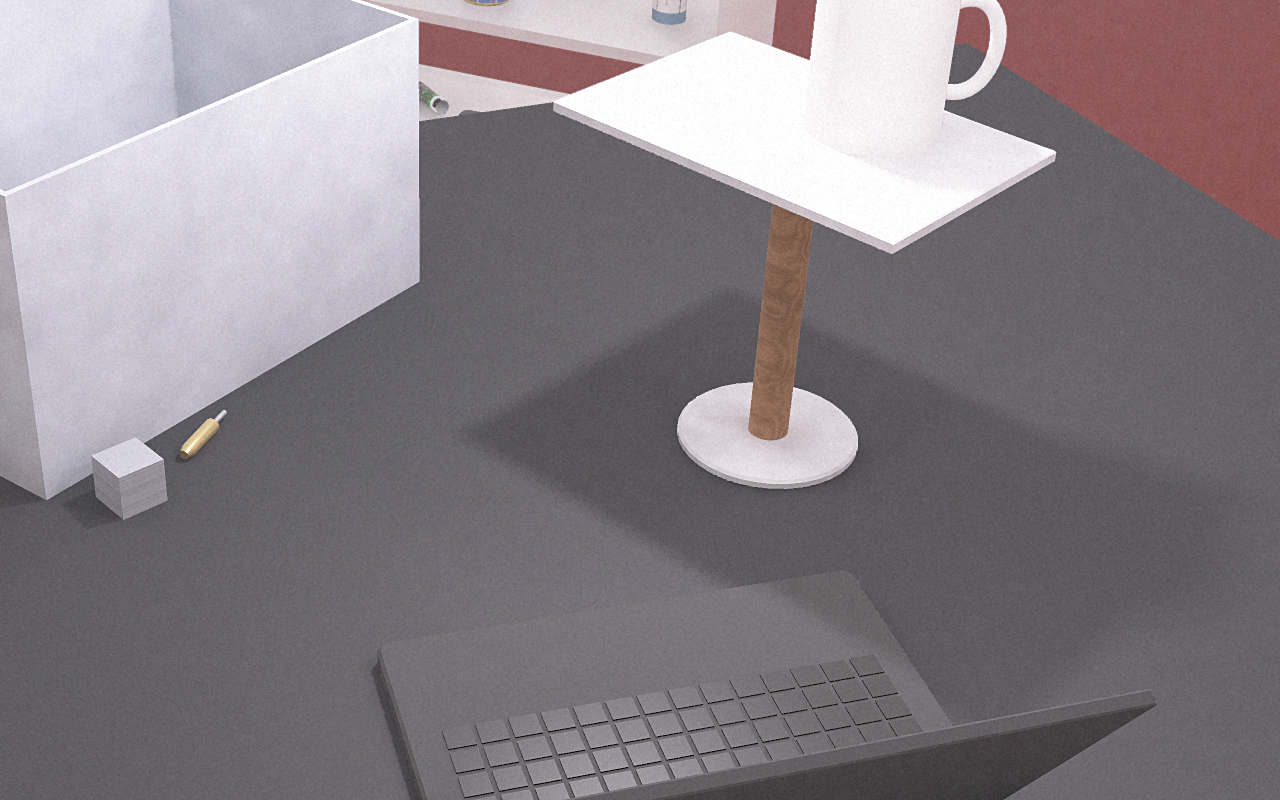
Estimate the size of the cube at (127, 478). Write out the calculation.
Physical size: about 4.9 cm
Edge pixels: (95, 492), (163, 464)
Size in the image = sqrt((163 - 95)^2 + (492 - 464)^2) = 74 px
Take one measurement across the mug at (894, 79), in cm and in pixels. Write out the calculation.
Physical size: about 12.1 cm
Edge pixels: (808, 79), (991, 79)
Size in the image = 991 - 808 = 183 px
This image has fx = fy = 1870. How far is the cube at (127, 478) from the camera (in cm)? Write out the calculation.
Depth = focal length * physical size / size in the image = 1870 * 4.9 / 74 = 123.8 cm
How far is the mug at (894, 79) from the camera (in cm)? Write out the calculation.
Depth = focal length * physical size / size in the image = 1870 * 12.1 / 183 = 123.6 cm
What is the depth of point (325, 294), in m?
1.395
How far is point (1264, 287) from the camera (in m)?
1.570
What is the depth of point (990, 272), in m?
1.563
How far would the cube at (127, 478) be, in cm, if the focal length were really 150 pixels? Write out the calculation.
Depth = focal length * physical size / size in the image = 150 * 4.9 / 74 = 9.9 cm
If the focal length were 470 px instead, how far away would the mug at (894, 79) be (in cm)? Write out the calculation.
Depth = focal length * physical size / size in the image = 470 * 12.1 / 183 = 31.1 cm
